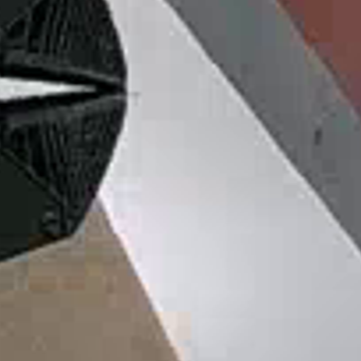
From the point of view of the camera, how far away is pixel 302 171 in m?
2.319

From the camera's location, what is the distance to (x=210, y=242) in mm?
574

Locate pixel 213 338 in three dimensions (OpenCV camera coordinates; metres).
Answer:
(0.026, 0.108, 0.554)

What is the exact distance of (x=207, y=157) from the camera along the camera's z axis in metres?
0.590

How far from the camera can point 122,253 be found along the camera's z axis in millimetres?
502

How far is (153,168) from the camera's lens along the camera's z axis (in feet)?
1.787

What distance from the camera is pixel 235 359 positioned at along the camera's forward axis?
1.858 ft

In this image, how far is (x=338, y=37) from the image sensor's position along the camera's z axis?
8.983ft

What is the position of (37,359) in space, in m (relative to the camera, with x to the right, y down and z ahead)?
(-0.069, 0.091, 0.441)

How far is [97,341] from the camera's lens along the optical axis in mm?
473

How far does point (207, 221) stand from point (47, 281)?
0.149m

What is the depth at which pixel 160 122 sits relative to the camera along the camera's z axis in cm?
55.9

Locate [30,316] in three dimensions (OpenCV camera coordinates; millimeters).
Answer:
(-73, 69, 442)

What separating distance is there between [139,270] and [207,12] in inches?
66.13
